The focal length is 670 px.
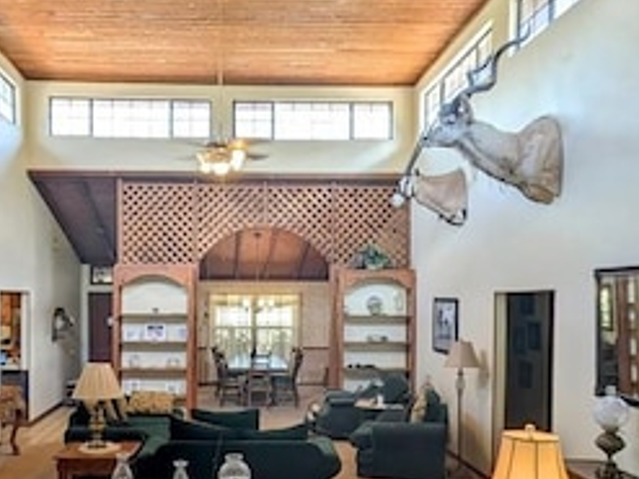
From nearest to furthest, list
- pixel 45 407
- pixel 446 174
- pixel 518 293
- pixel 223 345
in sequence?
pixel 518 293 → pixel 446 174 → pixel 45 407 → pixel 223 345

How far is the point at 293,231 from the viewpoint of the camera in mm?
10005

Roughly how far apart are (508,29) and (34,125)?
620 cm

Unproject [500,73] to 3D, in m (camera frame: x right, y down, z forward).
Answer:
(1.71, -1.56, 6.97)

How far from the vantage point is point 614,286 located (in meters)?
4.64

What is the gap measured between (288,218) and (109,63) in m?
3.25

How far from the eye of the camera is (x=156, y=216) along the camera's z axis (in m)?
9.60

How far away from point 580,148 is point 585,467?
2302 mm

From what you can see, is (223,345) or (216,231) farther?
(223,345)

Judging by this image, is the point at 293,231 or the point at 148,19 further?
the point at 293,231

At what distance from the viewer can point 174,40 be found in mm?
8153

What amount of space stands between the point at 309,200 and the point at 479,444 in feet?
14.7

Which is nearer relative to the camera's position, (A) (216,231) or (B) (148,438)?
(B) (148,438)

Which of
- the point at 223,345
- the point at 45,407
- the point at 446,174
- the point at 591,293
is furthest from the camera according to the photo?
the point at 223,345

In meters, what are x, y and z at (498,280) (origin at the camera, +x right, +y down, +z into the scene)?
(1.69, 0.44, 6.69)

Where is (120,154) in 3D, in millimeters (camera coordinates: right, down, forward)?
(-2856, -1172, 9366)

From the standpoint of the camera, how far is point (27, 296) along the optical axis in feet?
29.5

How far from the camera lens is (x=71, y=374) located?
1160 centimetres

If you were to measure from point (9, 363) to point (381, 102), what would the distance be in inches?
249

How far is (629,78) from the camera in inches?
185

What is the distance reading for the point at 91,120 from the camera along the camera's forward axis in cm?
944

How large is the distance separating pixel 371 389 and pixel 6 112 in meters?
5.93

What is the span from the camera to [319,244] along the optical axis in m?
10.0
